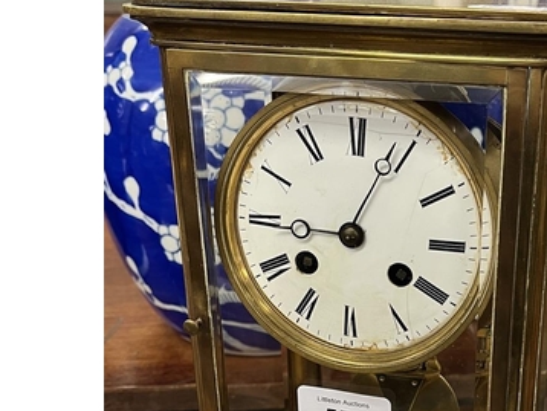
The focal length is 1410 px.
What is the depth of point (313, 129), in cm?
51.7
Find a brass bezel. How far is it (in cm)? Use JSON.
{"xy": [263, 301], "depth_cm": 55.2}
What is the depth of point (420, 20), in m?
0.479
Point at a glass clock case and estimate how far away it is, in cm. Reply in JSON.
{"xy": [385, 297], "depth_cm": 53.6}
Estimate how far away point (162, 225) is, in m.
0.688
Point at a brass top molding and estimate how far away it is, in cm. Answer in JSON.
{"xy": [382, 9], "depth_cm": 48.1}
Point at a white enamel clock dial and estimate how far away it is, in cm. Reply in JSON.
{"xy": [353, 229], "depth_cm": 52.6}
